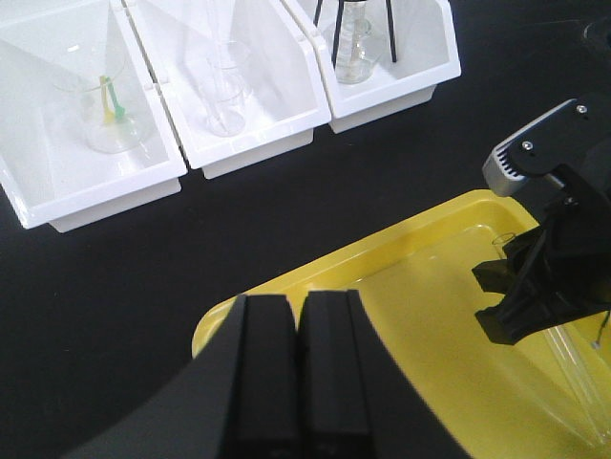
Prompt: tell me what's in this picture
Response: a black gripper is over a dark surface with a tray holding a clear tube, and behind it is a row of open bins with clear containers in them.

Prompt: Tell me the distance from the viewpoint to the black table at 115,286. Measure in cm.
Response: 45.1 centimeters

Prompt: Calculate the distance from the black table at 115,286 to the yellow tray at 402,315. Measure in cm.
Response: 27.1 centimeters

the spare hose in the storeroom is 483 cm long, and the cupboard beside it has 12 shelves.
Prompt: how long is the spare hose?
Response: 483 cm

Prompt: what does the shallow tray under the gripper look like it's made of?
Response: it looks like it's made of plastic.

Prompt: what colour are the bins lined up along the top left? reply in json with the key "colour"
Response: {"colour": "white"}

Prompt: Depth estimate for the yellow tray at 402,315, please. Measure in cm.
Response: 42.3 centimeters

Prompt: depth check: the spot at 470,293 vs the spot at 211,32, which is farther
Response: The spot at 211,32

